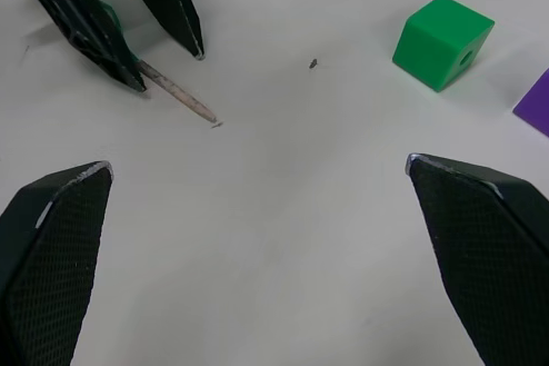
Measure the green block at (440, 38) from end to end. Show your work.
Real size ≈ 3.9 cm
Edges: (417, 79), (461, 4)
Size in pixels = √((461 − 417)² + (79 − 4)²) = 87 px
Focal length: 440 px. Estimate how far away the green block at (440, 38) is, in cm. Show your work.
Distance from the camera = focal length × real size / size in pixels = 440 × 3.9 / 87 = 19.7 cm
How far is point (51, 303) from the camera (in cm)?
6.8
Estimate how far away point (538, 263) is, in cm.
6.2
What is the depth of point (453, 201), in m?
0.083
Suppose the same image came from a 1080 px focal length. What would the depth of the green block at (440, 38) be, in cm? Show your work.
Distance from the camera = focal length × real size / size in pixels = 1080 × 3.9 / 87 = 48.4 cm
